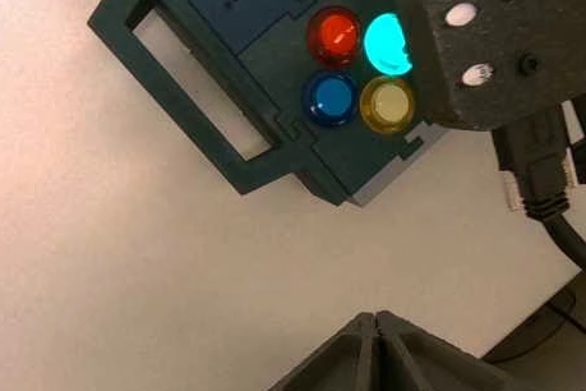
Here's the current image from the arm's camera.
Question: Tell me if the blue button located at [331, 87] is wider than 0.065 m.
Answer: no

